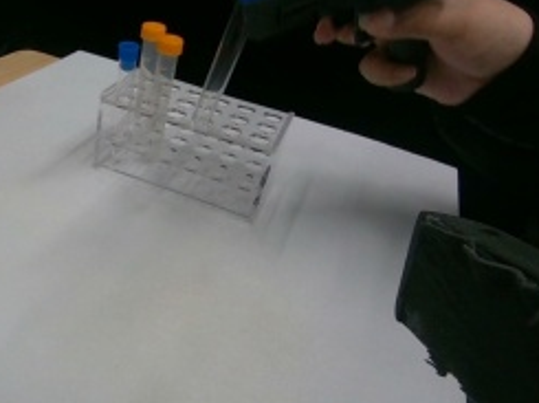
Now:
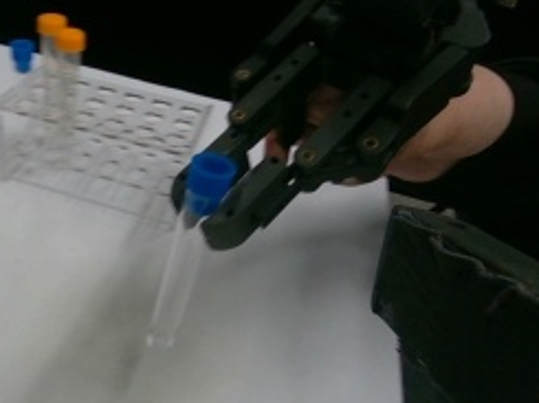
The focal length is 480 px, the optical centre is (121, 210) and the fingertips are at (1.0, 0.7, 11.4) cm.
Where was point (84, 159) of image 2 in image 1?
[171, 152]
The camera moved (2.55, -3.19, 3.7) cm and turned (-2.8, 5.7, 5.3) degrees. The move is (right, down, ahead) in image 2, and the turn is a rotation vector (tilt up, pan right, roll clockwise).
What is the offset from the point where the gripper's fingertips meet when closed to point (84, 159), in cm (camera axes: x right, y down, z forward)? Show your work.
Match in image 1: (171, 152)
Lens distortion: small
Corrected for the turn = (171, 152) rotated by (2.8, -5.7, -5.3) degrees = (117, 126)
Parallax in x = 117 − 84 = 33 px
Pixels from centre = 117 − 121 = -4 px
Depth = (focal length × move right − pixels from centre × move ahead) / parallax = (480 × 2.55 − (-4) × 3.7) / 33 = (1224 − (-14.8)) / 33 = 1238.8 / 33 = 37.5 cm
Right of the camera = (x − centre x) × depth / focal length = (84 − 121) × 37.5 / 480 = -2.9 cm
Down from the camera = (y − centre y) × depth / focal length = (159 − 210) × 37.5 / 480 = -4.0 cm
Offset = (right, down, depth) − fingertips = (-2.9, -4.0, 37.5) − (1.0, 0.7, 11.4) = (-3.9, -4.7, 26.1) cm
Is that point where the fingertips would close? no
